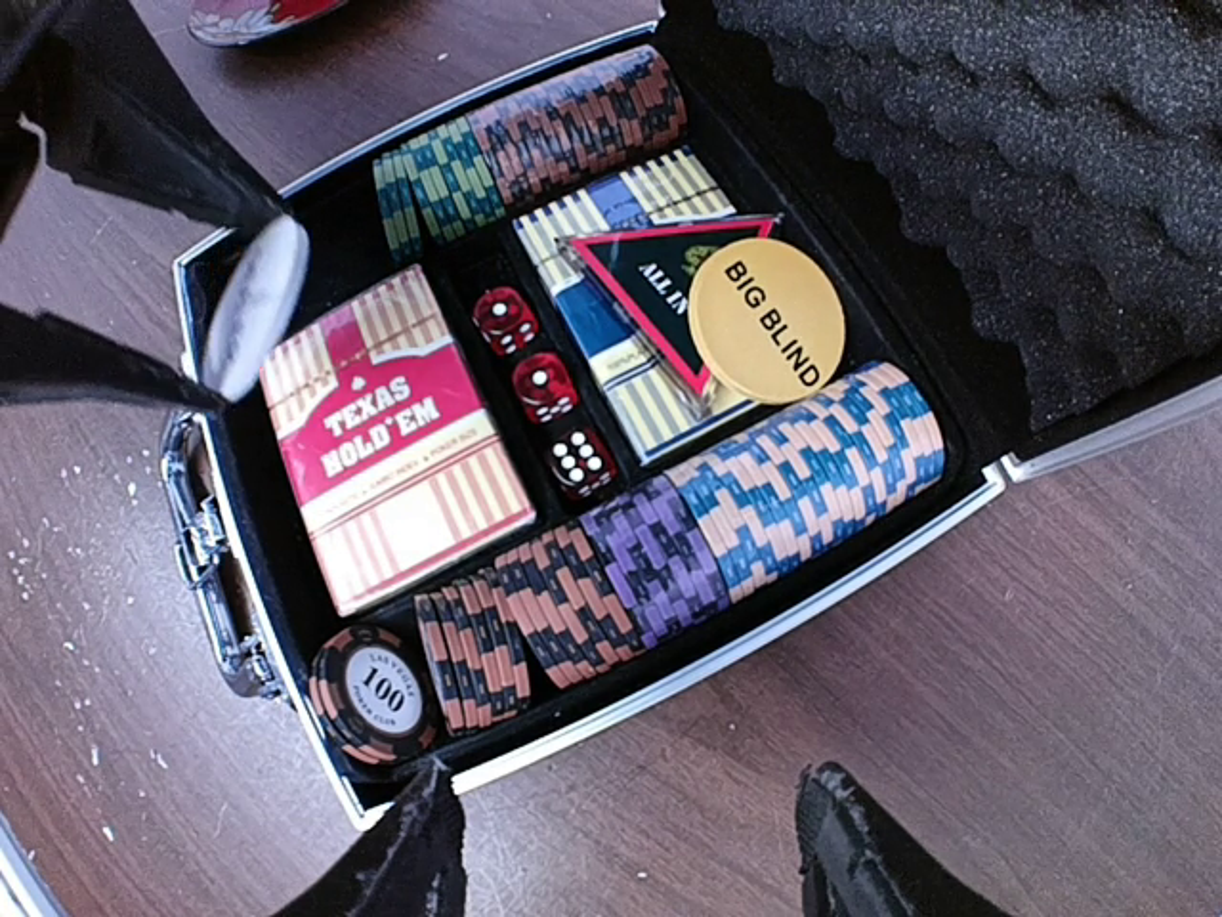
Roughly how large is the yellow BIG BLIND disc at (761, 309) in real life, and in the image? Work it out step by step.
Physical size ≈ 4.6 cm
Endpoints: (730, 246), (805, 397)
Apparent size = √((805 - 730)² + (397 - 246)²) = 169 px
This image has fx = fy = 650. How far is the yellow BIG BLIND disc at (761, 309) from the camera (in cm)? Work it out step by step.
Depth = focal length × physical size / apparent size = 650 × 4.6 / 169 = 17.7 cm
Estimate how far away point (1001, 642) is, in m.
0.181
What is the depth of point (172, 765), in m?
0.181
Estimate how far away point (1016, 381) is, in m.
0.153
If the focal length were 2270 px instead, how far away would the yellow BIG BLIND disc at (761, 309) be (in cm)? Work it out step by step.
Depth = focal length × physical size / apparent size = 2270 × 4.6 / 169 = 61.8 cm
